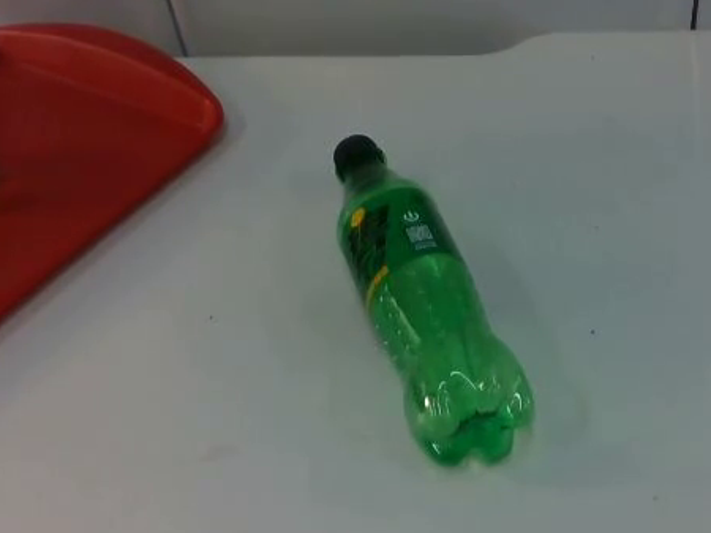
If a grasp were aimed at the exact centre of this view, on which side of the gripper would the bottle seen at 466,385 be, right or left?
right

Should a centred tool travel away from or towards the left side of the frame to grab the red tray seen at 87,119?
towards

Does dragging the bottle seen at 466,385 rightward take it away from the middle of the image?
yes

